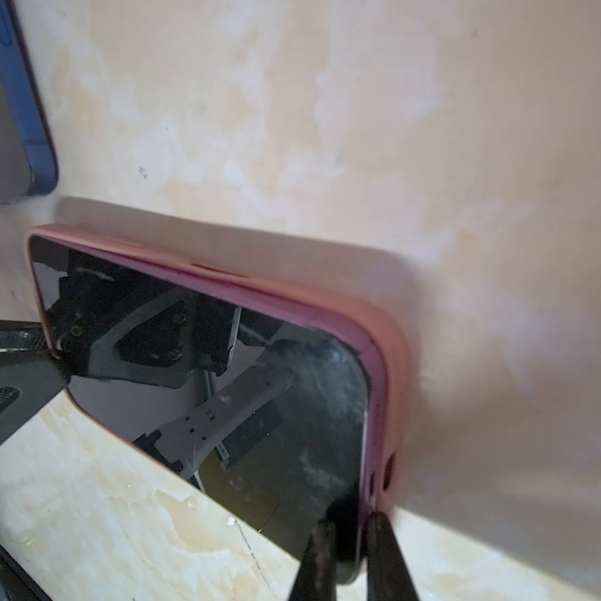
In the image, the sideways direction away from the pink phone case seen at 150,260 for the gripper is right.
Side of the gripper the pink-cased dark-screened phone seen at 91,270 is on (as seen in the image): left
